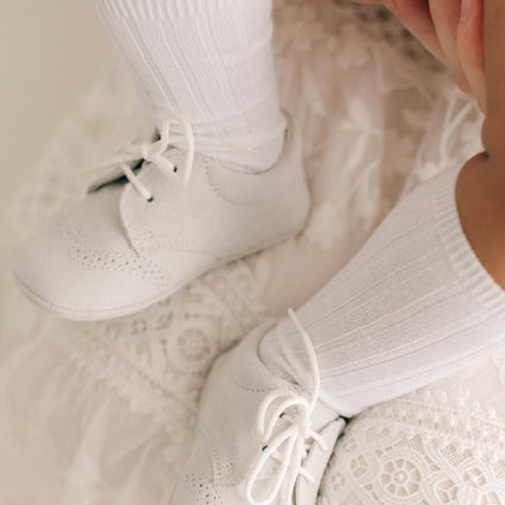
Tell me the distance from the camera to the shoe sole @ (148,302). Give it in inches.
~17.0 in.
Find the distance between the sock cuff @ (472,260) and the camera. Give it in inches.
~14.1 in.
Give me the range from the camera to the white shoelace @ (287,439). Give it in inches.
~15.9 in.
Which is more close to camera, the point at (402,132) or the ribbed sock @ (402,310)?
The ribbed sock @ (402,310).
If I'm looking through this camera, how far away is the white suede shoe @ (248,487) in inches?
~15.5 in.
